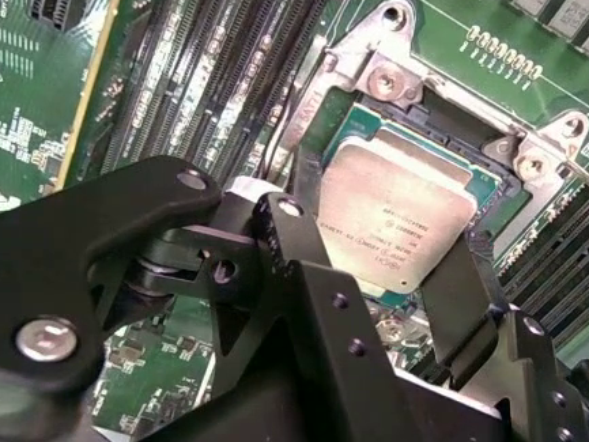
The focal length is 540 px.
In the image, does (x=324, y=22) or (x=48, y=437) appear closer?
(x=48, y=437)

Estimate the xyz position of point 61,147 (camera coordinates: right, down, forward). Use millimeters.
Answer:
(-61, -19, 150)

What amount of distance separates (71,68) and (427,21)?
0.284ft

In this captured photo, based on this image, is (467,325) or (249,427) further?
(467,325)

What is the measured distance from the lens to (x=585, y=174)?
0.13 metres

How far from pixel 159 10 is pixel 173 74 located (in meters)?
0.01

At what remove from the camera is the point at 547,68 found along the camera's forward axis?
128 mm

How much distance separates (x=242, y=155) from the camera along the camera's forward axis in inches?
5.73

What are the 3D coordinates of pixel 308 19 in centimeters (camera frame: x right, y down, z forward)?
(0.3, -4.6, 12.6)

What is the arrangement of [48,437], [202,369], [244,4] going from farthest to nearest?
[202,369]
[244,4]
[48,437]

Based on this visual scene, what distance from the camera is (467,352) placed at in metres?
0.12

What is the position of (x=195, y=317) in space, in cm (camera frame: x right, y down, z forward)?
(-3.3, 3.2, 18.3)

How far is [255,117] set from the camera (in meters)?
0.14

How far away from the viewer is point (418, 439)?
0.216ft

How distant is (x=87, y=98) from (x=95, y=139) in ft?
0.07

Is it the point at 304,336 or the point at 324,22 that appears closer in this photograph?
the point at 304,336

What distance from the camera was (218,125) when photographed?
0.464ft

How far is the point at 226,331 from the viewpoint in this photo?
10.8cm

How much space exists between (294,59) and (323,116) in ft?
0.05

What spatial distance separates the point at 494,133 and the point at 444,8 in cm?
3.5

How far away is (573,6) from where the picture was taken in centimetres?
11.4

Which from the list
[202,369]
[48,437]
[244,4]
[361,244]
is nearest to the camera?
[48,437]
